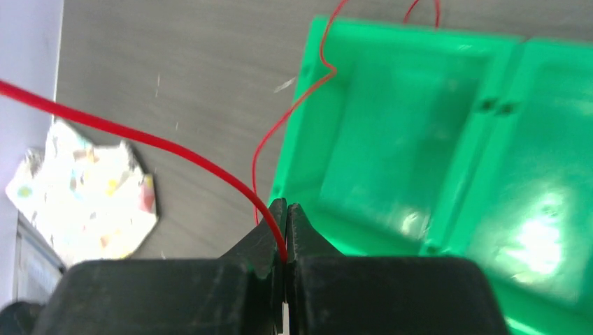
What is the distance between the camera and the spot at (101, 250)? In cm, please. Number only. 43.4
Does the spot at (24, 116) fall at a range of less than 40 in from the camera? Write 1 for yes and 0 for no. 1
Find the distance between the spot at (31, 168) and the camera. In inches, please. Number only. 22.6
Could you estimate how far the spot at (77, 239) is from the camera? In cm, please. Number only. 49.3
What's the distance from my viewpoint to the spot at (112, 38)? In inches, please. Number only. 16.5
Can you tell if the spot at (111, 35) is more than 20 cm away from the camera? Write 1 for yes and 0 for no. 1
